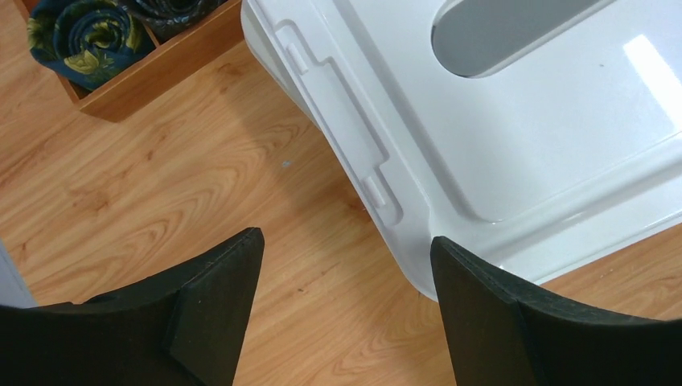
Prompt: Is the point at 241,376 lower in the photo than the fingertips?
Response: yes

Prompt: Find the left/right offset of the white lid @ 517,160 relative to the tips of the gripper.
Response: 75 mm to the right

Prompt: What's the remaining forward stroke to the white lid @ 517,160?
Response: approximately 30 mm

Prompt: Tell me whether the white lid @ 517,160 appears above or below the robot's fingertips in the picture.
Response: above

